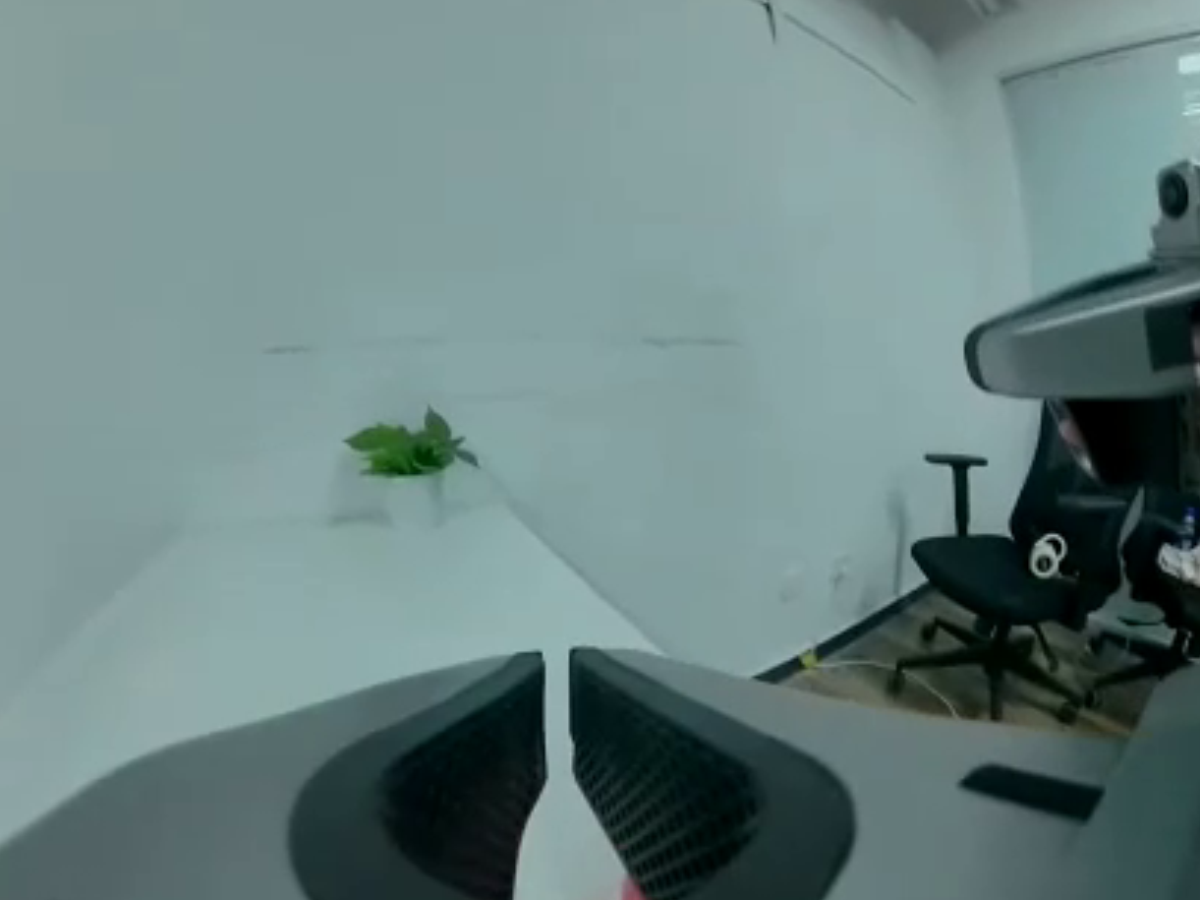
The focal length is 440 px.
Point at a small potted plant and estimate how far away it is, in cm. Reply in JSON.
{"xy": [405, 455], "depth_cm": 67.6}
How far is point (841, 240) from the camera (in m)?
1.129
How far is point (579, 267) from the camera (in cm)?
85.9
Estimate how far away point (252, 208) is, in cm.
63.7
